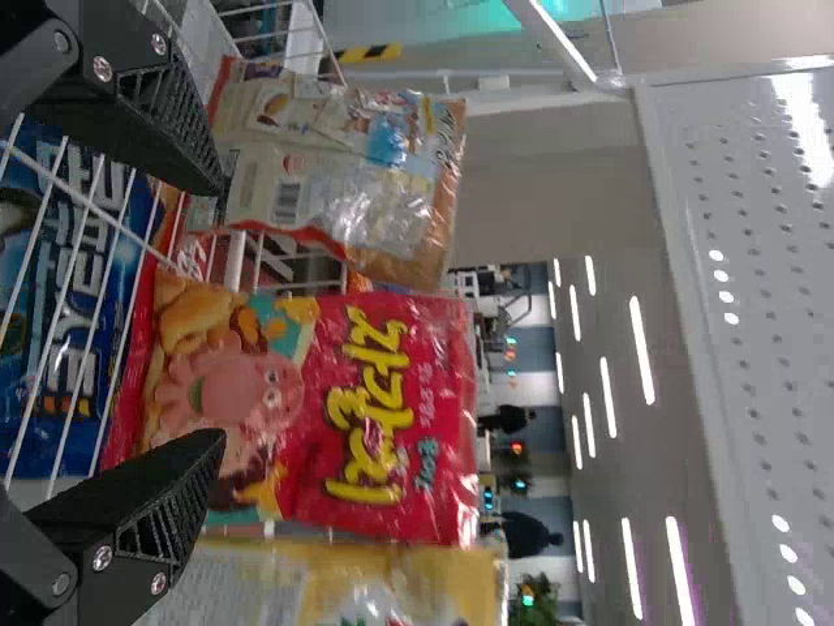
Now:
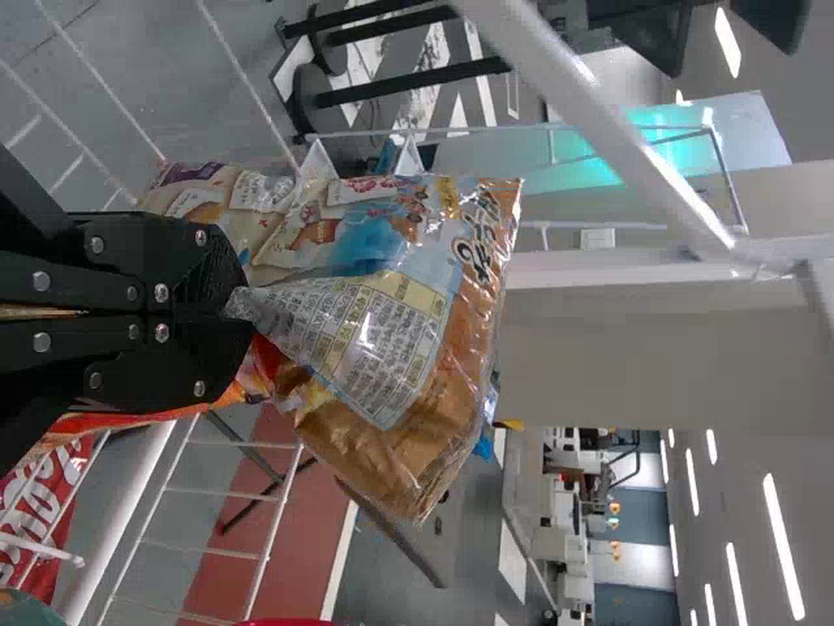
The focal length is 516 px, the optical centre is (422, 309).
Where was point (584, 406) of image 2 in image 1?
[486, 247]
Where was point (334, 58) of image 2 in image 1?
out of view
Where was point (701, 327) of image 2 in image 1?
[583, 167]
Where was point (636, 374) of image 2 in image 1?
[529, 214]
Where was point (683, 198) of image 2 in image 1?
[567, 50]
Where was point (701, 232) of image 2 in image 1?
[576, 70]
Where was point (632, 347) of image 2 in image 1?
[526, 189]
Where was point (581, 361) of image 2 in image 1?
[483, 206]
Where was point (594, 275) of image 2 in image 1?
[515, 103]
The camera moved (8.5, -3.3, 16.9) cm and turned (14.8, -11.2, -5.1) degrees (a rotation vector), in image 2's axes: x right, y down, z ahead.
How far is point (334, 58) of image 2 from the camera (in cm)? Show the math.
Same point in image 1: out of view, so can't triangulate
Estimated depth: about 249.6 cm
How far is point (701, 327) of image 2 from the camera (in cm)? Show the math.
Same point in image 1: (583, 167)
Lens distortion: small
With the camera's turn undone = (583, 167) rotated by (-14.8, 11.2, 5.1) degrees = (702, 318)
Parallax in y = 318 - 327 = -9 px, too small to triangulate
Estimated depth: about 164.5 cm
